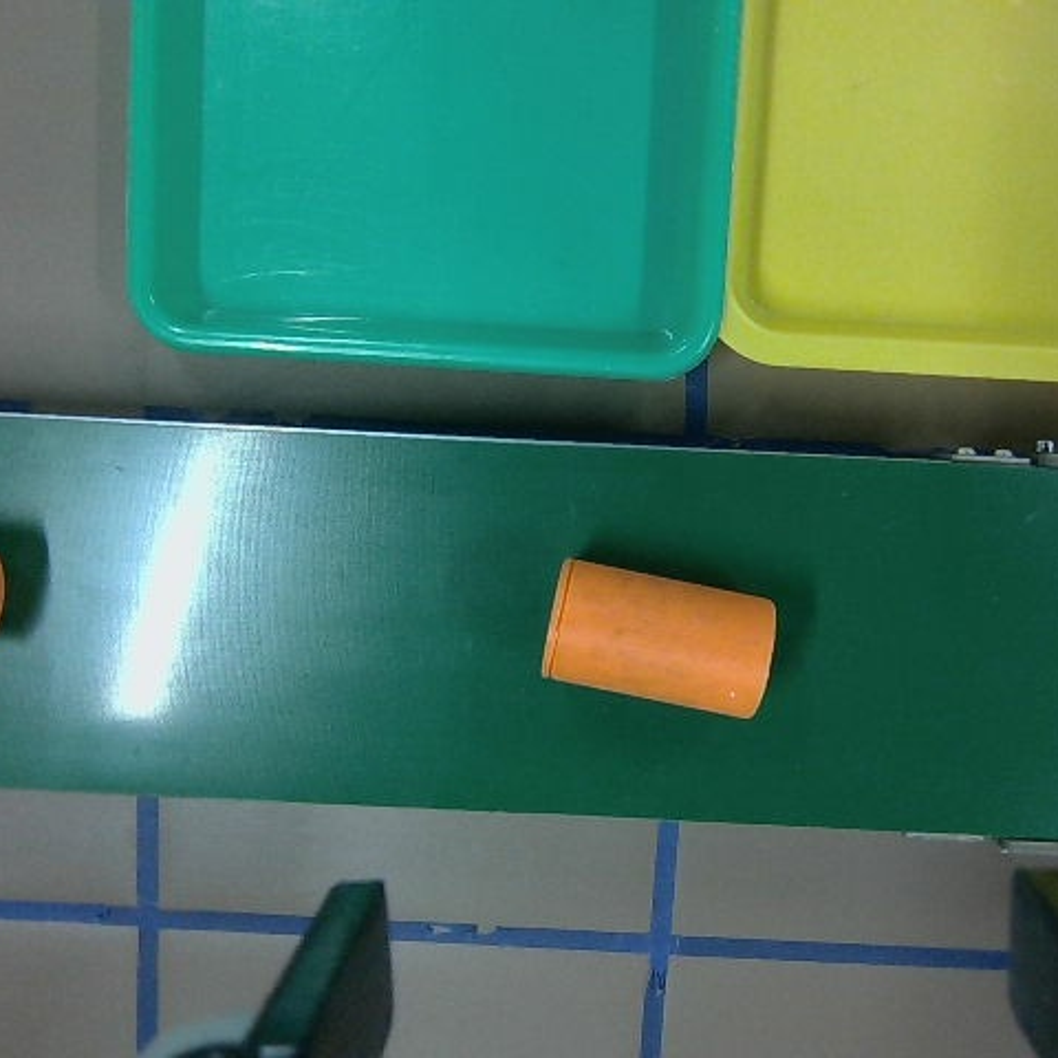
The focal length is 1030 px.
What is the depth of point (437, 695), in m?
0.412
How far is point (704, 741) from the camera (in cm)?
41.4
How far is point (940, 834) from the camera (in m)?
0.415
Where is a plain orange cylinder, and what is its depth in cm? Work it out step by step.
Position in the image: (629, 633)
Opposite edges: (553, 617), (771, 662)
Size in pixels = sqrt((771 - 553)^2 + (662 - 617)^2) = 223 px
Real size ≈ 8.2 cm
Depth = focal length * real size / size in pixels = 1030 * 8.2 / 223 = 37.9 cm
